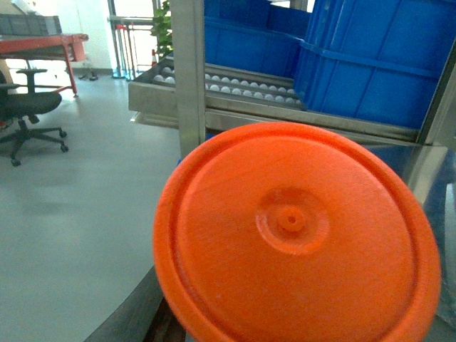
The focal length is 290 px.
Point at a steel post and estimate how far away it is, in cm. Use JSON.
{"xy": [188, 71], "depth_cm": 64.3}
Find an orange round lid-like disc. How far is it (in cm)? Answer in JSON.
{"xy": [296, 235], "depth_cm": 7.2}
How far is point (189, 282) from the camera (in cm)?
6.6
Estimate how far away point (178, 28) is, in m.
0.598
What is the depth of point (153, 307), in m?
0.069
